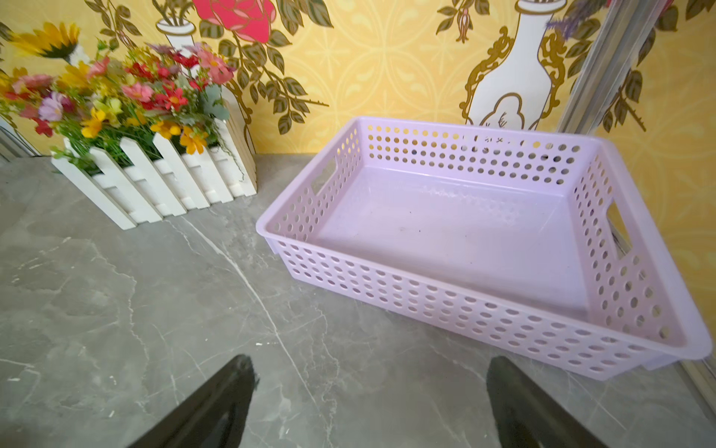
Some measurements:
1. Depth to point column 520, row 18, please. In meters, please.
0.367 meters
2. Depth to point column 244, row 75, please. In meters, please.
0.450 meters
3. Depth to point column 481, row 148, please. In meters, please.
0.370 meters
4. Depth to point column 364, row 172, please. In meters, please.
0.451 meters
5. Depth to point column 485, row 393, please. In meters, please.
0.217 meters
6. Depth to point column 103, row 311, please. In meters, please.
0.291 meters
